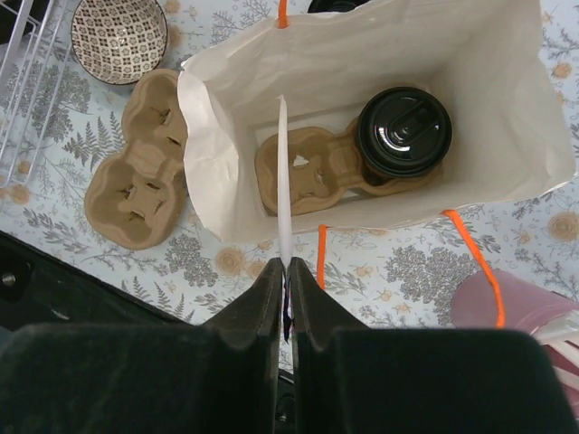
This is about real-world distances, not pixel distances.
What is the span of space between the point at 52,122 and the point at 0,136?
3.16 inches

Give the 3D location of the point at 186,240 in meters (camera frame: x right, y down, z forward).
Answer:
(-0.143, 0.028, 0.492)

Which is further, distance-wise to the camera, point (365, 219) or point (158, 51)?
point (158, 51)

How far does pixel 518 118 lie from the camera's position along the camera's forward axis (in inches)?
8.82

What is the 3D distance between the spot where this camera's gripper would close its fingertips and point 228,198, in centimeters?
10.0

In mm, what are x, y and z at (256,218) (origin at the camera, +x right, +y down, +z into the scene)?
(-32, -3, 342)

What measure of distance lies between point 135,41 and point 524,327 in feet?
1.765

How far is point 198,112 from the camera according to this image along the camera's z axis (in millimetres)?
216

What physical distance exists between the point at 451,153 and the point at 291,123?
200mm

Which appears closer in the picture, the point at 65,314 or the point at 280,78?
the point at 280,78

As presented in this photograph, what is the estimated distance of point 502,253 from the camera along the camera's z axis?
465 mm

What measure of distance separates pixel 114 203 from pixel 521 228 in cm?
52.7

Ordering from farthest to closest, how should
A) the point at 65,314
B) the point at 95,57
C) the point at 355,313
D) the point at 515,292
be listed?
the point at 65,314
the point at 95,57
the point at 515,292
the point at 355,313

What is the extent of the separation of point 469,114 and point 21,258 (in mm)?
601

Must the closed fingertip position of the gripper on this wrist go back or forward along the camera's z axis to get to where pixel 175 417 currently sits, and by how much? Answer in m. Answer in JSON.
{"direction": "back", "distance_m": 0.111}

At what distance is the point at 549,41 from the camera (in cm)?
43.6

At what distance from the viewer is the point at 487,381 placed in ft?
0.102

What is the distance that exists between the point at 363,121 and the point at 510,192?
156 mm

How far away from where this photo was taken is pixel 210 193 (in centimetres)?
22.2

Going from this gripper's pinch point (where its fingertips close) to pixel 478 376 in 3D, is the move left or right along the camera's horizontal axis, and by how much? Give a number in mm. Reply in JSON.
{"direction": "right", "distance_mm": 18}

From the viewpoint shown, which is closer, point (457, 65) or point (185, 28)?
point (457, 65)

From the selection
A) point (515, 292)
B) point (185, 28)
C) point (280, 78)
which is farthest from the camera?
point (185, 28)

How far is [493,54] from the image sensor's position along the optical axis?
24.2 centimetres

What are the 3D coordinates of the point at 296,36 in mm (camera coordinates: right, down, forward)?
(4, -113, 217)

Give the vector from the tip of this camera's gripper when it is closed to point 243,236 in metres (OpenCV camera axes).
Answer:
(-0.030, -0.009, 0.094)

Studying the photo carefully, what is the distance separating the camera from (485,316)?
0.393 meters

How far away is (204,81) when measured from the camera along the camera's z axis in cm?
21.9
